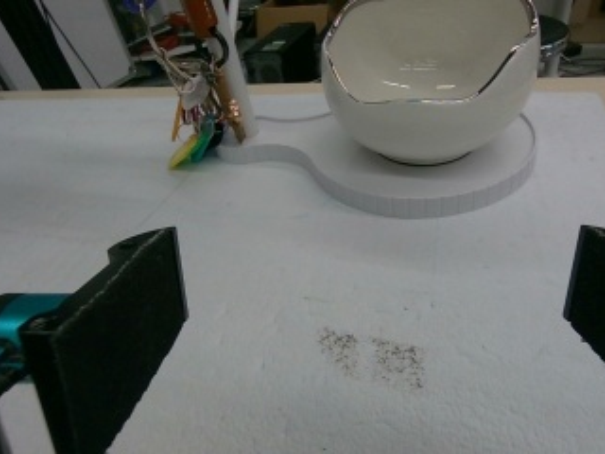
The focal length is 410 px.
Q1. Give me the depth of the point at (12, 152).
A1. 442 millimeters

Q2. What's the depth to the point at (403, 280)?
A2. 218 millimeters

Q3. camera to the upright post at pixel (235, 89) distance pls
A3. 319 millimeters

